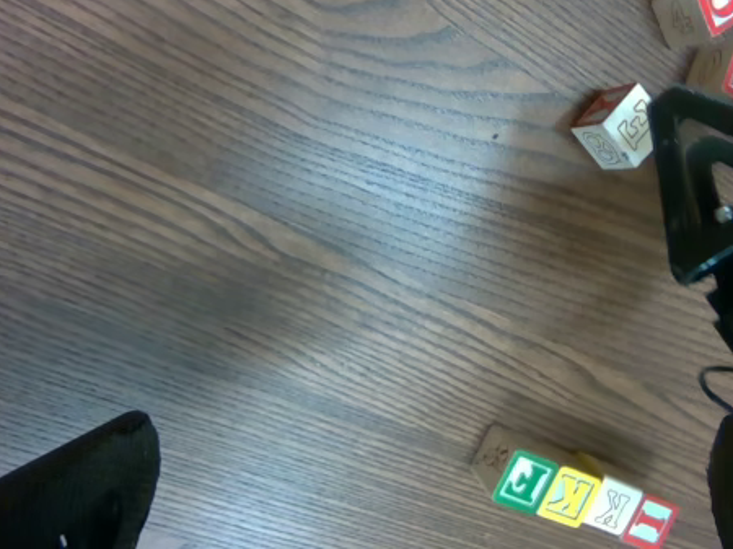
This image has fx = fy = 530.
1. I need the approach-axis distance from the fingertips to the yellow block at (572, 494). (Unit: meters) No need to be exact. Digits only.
0.13
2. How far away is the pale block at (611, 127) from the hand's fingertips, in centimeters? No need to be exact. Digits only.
21
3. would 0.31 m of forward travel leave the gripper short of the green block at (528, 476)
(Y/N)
N
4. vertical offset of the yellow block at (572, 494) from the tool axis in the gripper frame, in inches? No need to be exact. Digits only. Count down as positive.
6
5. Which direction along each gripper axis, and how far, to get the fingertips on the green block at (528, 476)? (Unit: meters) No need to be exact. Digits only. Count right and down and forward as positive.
[0.05, 0.15, 0.12]
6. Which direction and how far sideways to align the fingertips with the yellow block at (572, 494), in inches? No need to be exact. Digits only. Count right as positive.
3
